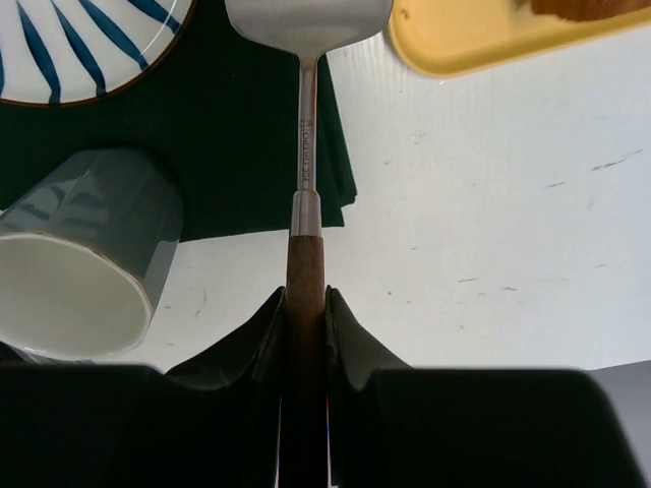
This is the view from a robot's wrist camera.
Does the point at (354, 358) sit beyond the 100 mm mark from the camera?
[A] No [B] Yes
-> A
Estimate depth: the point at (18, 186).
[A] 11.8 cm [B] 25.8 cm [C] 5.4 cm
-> B
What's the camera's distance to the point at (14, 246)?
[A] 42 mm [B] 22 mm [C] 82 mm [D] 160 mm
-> D
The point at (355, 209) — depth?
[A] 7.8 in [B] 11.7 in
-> B
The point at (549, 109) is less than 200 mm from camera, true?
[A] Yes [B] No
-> B
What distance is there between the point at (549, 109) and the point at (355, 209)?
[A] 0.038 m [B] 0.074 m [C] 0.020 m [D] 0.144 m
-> D
